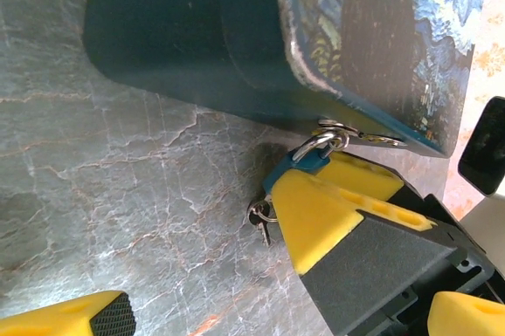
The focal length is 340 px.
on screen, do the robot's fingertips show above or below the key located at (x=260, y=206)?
below
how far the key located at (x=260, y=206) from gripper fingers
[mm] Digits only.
86
